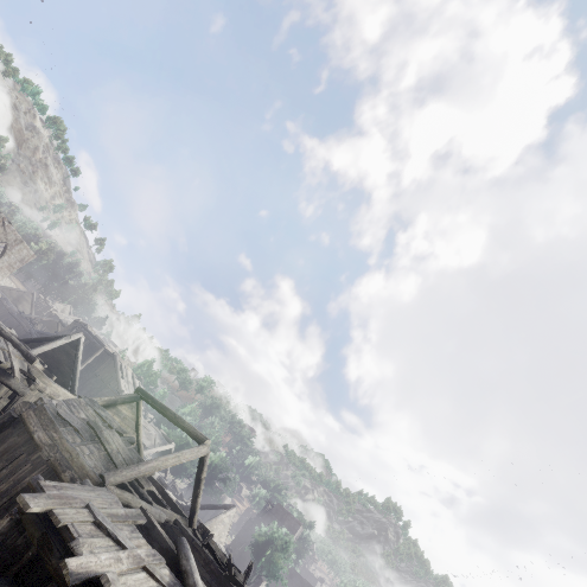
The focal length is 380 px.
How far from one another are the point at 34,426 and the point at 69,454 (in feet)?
6.29

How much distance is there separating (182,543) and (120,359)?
122ft

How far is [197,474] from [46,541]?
8.48 metres

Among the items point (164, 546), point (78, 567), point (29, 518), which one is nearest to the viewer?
point (78, 567)

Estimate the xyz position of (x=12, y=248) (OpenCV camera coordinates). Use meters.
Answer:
(-27.76, -4.37, 35.09)

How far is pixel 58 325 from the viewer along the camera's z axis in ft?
169

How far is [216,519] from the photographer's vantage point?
1247 inches

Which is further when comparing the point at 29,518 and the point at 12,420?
the point at 12,420

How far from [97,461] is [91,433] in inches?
61.8

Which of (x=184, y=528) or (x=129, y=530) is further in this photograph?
(x=184, y=528)

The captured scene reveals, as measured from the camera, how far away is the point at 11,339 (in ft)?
65.8

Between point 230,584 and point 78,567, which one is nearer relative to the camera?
point 78,567

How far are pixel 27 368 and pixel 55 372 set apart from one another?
19.3 feet

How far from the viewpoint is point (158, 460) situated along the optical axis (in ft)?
43.9

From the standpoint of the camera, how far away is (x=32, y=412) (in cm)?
1310

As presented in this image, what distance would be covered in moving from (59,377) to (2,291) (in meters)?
38.9

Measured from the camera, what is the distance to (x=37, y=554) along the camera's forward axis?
396 inches

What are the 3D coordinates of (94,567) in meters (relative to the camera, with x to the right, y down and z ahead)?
(-4.23, 5.77, 7.62)

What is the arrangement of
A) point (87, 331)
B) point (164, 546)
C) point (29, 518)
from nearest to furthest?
point (29, 518) < point (164, 546) < point (87, 331)

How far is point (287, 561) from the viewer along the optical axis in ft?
129

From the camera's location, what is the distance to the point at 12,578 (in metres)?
9.69

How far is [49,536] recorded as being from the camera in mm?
8352

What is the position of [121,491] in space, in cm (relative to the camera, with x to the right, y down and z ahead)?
(-577, 659, 1211)
